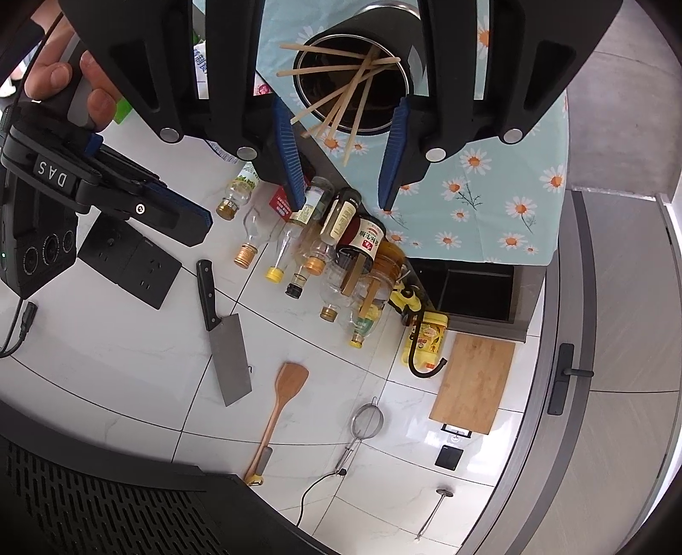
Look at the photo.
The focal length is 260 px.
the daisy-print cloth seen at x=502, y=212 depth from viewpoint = 41.9 centimeters
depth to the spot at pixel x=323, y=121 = 21.5 centimeters
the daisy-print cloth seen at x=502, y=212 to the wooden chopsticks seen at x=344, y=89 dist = 37.3 centimeters
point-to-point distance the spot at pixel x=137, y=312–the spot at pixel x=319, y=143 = 43.8 centimeters
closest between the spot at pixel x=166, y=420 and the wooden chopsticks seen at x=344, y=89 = the wooden chopsticks seen at x=344, y=89
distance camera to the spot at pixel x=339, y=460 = 82.2 centimeters
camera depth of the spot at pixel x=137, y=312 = 32.7 centimeters
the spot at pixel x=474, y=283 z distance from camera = 95.7 centimeters
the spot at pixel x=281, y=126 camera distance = 7.4 centimeters
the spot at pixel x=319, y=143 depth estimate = 45.5 centimeters
